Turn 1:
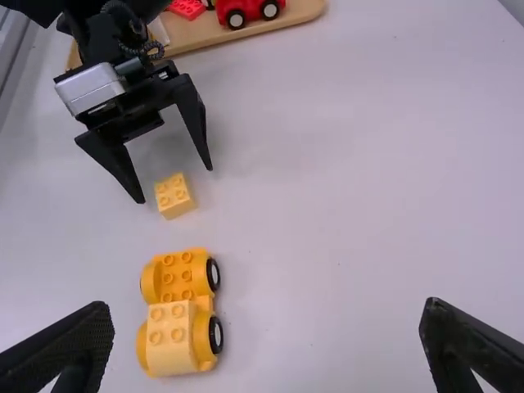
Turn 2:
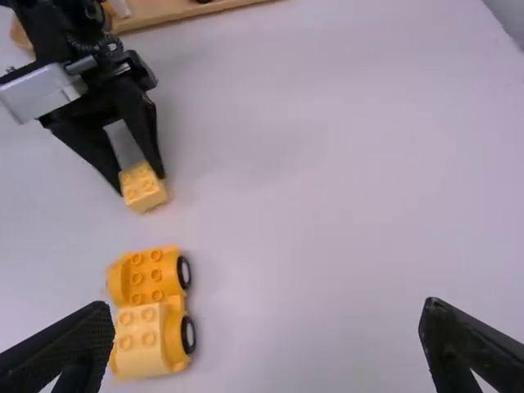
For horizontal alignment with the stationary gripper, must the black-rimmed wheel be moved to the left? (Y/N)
N

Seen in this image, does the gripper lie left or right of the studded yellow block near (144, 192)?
right

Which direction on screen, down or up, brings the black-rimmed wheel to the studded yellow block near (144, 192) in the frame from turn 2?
up

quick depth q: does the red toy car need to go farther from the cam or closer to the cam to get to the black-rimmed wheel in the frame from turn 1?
closer

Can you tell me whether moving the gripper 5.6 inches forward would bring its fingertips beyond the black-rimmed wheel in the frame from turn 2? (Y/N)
Y

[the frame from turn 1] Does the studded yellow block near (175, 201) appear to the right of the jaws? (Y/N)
N

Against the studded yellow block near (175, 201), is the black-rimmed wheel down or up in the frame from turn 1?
down

